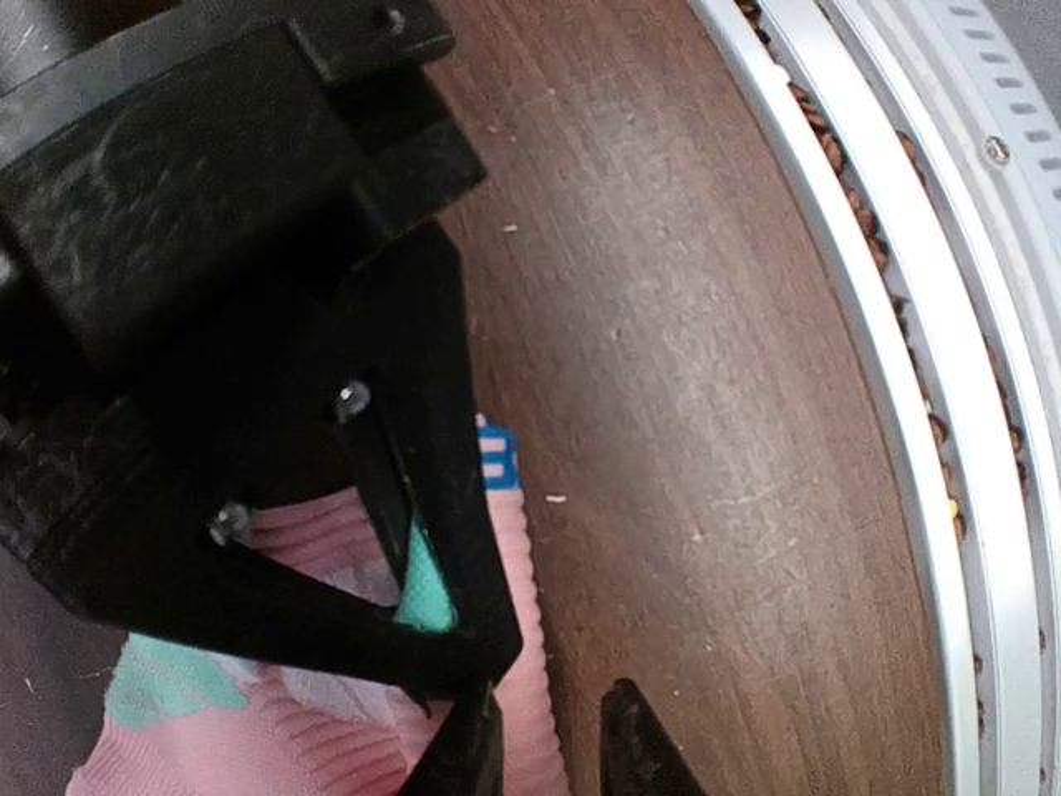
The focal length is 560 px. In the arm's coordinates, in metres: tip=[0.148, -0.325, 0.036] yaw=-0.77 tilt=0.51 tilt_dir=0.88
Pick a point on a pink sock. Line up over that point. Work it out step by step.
Pink sock: pixel (193, 725)
Where the gripper would land: (556, 650)
Gap right in the picture ~ -0.091 m
Gap up in the picture ~ -0.025 m
Picture right, in the arm's axes = (cos(yaw), sin(yaw)) = (cos(-0.77), sin(-0.77)) = (0.718, -0.696)
Picture up, in the arm's axes = (-sin(yaw), cos(yaw)) = (0.696, 0.718)
Move = gap right * picture right + gap up * picture up = -0.091 * (0.718, -0.696) + (-0.025) * (0.696, 0.718) = (-0.083, 0.045) m
New position = tip + move = (0.148, -0.325) + (-0.083, 0.045) = (0.065, -0.280) m
Distance to move = sqrt((-0.083)**2 + 0.045**2) = 0.094 m
Already lined up (within 0.02 m)? 0.094 >= 0.02, so no
